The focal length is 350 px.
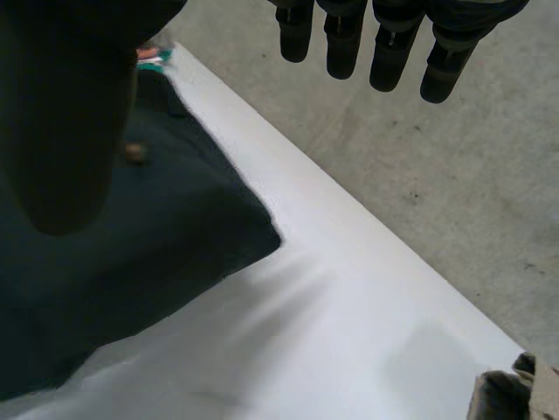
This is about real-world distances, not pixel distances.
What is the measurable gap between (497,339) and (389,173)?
1.028 feet

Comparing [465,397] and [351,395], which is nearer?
[351,395]

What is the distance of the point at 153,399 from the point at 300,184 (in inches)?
15.81

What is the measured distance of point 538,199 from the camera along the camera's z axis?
521mm

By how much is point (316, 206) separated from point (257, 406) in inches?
13.26

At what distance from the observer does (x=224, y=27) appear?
2.511 ft

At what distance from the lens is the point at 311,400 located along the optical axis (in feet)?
0.758

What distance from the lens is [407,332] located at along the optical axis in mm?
371

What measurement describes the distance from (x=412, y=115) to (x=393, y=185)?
0.126 meters

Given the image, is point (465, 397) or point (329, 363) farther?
point (465, 397)

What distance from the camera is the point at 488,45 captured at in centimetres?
52.7

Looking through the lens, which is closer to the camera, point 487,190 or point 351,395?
point 351,395

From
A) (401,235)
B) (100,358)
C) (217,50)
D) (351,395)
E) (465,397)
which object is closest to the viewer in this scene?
(100,358)

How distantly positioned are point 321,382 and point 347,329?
7.5 cm

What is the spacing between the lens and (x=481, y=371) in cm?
40.3

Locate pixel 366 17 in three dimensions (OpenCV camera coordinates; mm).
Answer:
(161, -338, 611)

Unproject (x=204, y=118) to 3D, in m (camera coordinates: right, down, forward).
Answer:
(-0.109, -0.134, 0.521)

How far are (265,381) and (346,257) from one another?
0.235m

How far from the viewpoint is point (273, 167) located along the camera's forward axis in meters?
0.532

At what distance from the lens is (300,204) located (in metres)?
0.476

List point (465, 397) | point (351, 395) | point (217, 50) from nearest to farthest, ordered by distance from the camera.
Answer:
point (351, 395) < point (465, 397) < point (217, 50)

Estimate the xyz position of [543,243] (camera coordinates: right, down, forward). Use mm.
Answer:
(412, 56, 525)

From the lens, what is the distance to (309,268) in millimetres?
360
